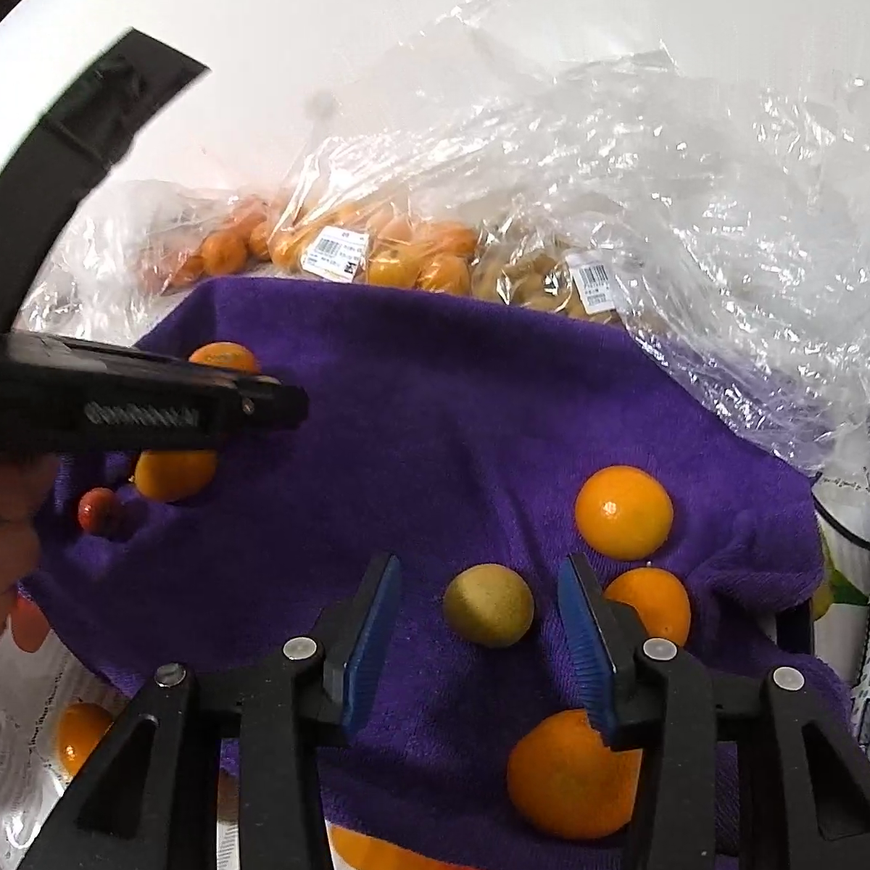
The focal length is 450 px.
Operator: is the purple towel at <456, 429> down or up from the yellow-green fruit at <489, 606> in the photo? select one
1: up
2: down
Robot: 1
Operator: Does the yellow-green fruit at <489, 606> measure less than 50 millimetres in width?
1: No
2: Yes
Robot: 2
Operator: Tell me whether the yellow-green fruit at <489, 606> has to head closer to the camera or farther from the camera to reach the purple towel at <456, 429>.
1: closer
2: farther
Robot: 2
